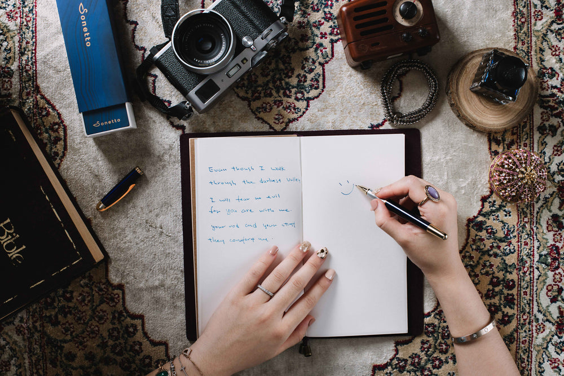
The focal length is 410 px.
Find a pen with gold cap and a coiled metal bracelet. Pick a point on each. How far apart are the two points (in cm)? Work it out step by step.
Pen with gold cap: pixel (405, 213), depth ≈ 39.6 cm
Coiled metal bracelet: pixel (388, 87), depth ≈ 44.7 cm
Difference across the image ≈ 13.5 cm
Depth difference = 44.7 − 39.6 = 5.1 cm
Straight-line distance = √(difference across the image² + depth difference²) = √(13.5² + 5.1²) = 14.4 cm
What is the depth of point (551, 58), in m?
0.452
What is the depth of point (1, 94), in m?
0.459
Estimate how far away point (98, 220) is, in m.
0.460
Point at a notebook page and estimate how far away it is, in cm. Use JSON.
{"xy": [355, 234], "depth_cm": 44.8}
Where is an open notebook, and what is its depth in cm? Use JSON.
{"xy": [292, 214], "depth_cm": 44.7}
